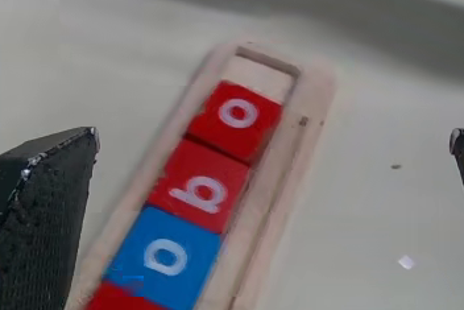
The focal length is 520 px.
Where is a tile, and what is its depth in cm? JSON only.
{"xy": [165, 257], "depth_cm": 18.0}
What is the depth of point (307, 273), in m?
0.192
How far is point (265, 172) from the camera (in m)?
0.213
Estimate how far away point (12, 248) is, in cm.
6.7
